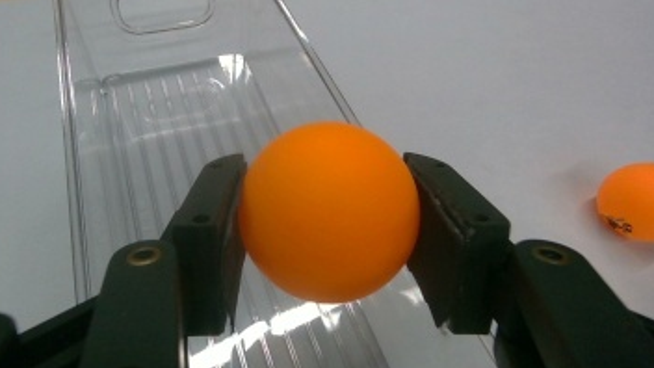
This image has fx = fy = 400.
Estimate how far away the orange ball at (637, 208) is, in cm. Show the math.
Actual size: about 3.7 cm
Endpoints: (637, 164), (637, 238)
Size in the image = 238 - 164 = 74 px
Depth = focal length * actual size / size in the image = 400 * 3.7 / 74 = 20.0 cm
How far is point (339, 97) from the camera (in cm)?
15.6
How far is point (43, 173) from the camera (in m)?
0.21
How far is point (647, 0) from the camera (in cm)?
36.7
